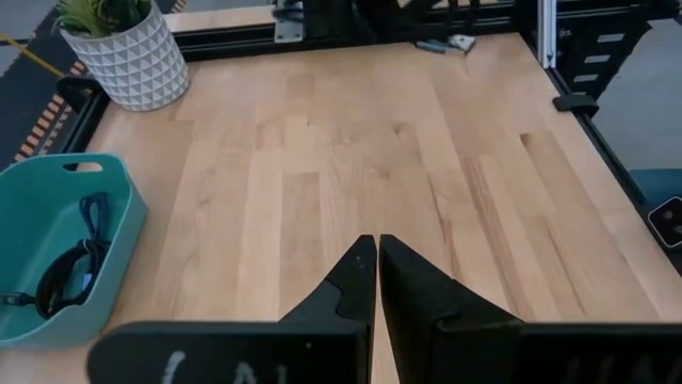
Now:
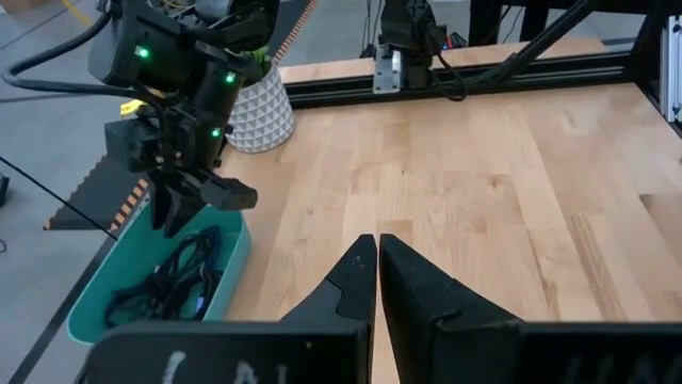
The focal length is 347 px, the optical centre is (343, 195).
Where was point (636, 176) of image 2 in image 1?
[518, 118]
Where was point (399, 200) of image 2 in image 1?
[305, 152]
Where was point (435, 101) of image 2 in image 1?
[338, 51]
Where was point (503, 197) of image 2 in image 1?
[405, 144]
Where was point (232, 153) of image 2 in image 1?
[118, 112]
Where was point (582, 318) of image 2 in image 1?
[472, 247]
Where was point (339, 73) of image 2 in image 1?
[238, 21]
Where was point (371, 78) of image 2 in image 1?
[272, 26]
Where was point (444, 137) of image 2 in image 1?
[349, 87]
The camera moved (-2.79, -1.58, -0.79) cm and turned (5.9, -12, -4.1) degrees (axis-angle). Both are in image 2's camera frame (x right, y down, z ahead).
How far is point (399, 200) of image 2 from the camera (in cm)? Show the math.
In image 1: (305, 152)
Lens distortion: small
With the camera's turn undone = (305, 152) rotated by (-5.9, 12, 4.1) degrees = (380, 188)
Disparity in x = 380 - 399 = -19 px
Pixels from centre = 380 - 343 = 37 px
Depth = (focal length × move right - pixels from centre × move ahead) / disparity = (347 × (-2.79) - 37 × (-0.79)) / (-19) = (-968.13 - (-29.23)) / (-19) = -938.9 / (-19) = 49.4 cm
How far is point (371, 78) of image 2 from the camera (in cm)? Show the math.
In image 1: (272, 26)
Lens distortion: small
With the camera's turn undone = (272, 26) rotated by (-5.9, 12, 4.1) degrees = (357, 69)
Disparity in x = 357 - 371 = -14 px
Pixels from centre = 357 - 343 = 14 px
Depth = (focal length × move right - pixels from centre × move ahead) / disparity = (347 × (-2.79) - 14 × (-0.79)) / (-14) = (-968.13 - (-11.06)) / (-14) = -957.07 / (-14) = 68.4 cm
